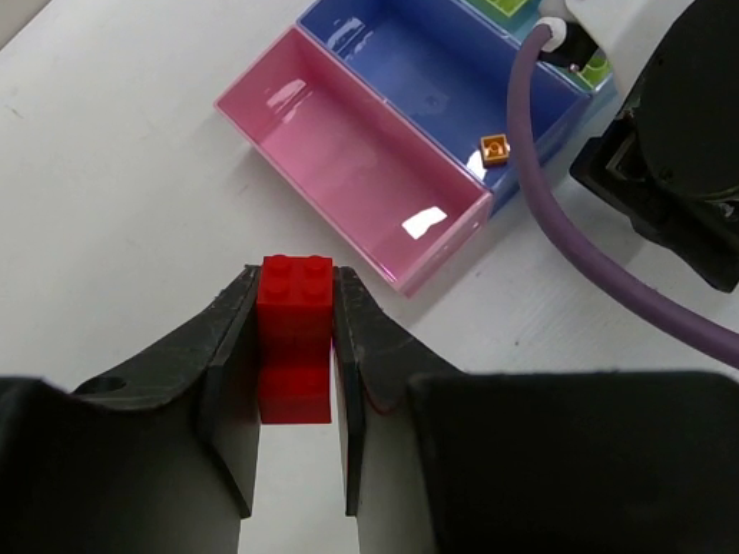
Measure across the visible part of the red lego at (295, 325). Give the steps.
Physical size ≈ 3.7 cm
Endpoints: (295, 258), (295, 423)
Size in pixels = 423 - 258 = 165 px
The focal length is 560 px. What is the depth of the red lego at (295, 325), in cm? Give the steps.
Distance from the camera = focal length × physical size / size in pixels = 560 × 3.7 / 165 = 12.6 cm
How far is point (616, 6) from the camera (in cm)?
21.1
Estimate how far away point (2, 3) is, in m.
0.48
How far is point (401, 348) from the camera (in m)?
0.09
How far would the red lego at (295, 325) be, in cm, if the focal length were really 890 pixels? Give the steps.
Distance from the camera = focal length × physical size / size in pixels = 890 × 3.7 / 165 = 20.0 cm
